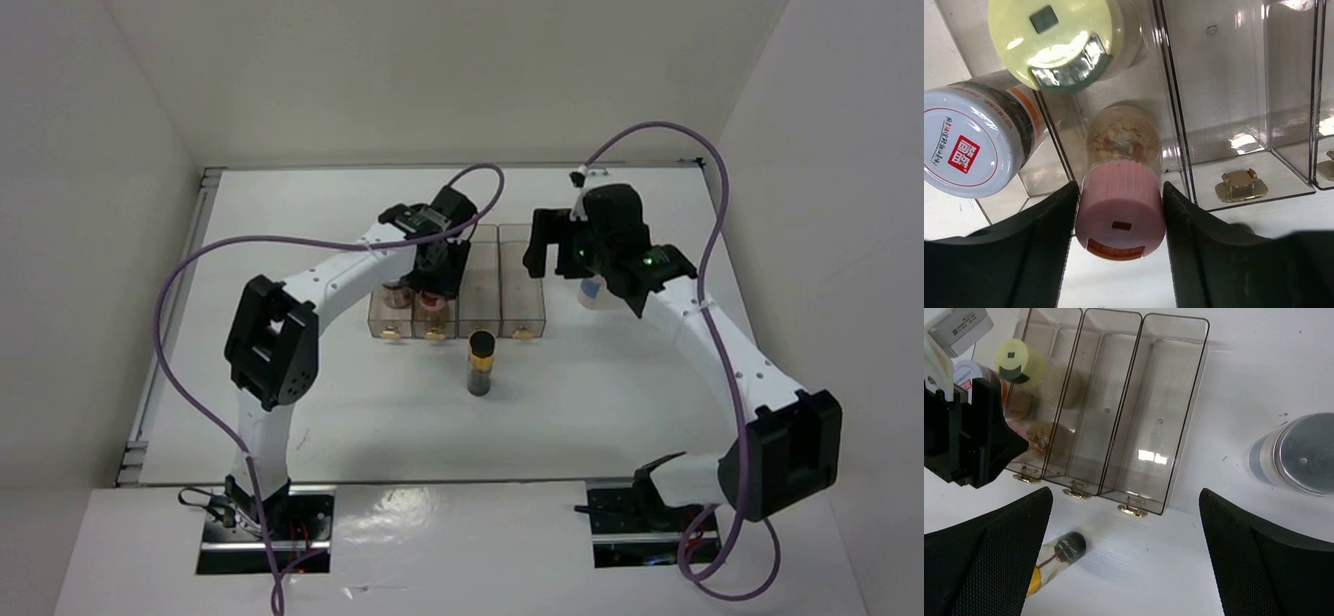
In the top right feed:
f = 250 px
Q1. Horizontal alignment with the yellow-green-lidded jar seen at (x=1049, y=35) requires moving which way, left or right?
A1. left

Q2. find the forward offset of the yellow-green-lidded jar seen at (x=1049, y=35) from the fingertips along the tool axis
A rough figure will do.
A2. 1cm

